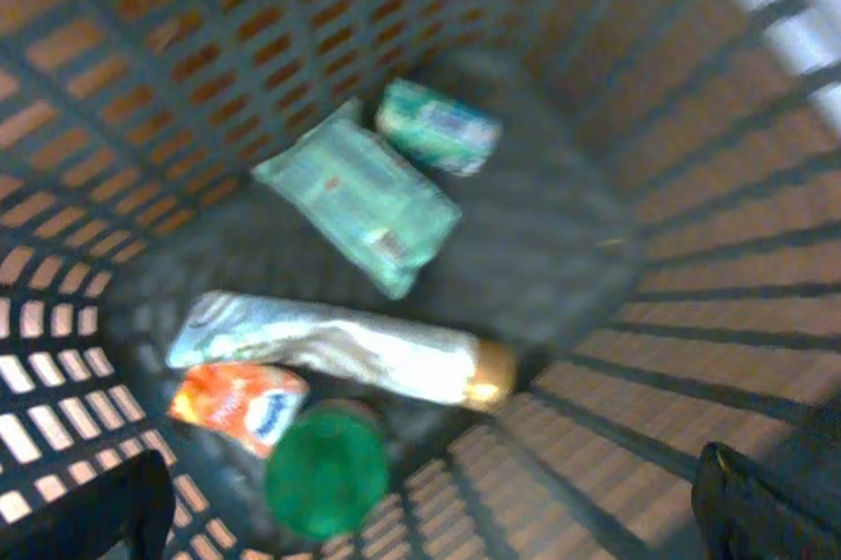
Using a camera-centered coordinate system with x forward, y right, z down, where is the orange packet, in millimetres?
339, -129, 71
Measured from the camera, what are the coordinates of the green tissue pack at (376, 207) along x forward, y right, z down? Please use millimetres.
349, -41, -54
